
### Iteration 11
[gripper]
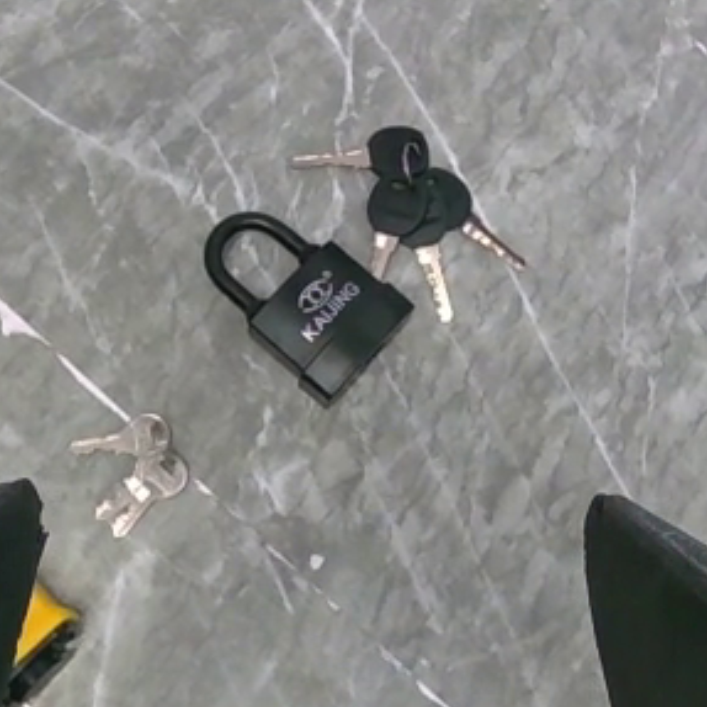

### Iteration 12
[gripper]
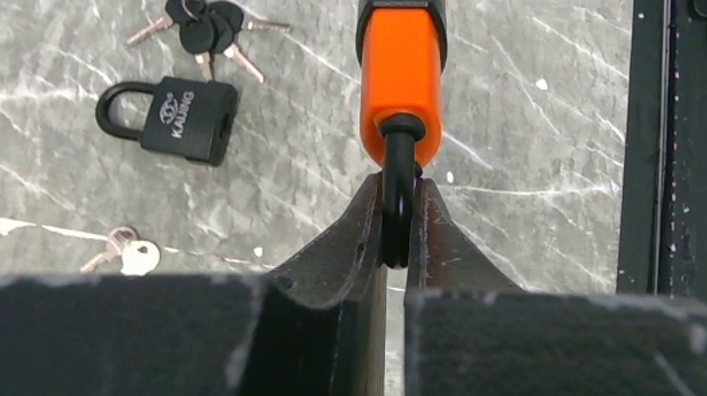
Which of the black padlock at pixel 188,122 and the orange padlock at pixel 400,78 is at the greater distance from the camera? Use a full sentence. Ranking the black padlock at pixel 188,122 and the orange padlock at pixel 400,78 by depth, the farther comes out as the black padlock.
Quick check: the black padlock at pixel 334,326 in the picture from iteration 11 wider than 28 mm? yes
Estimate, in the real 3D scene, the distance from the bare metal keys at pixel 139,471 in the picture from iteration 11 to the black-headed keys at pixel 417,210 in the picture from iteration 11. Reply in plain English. Straight-line distance, the bare metal keys at pixel 139,471 in the picture from iteration 11 to the black-headed keys at pixel 417,210 in the picture from iteration 11: 167 mm.
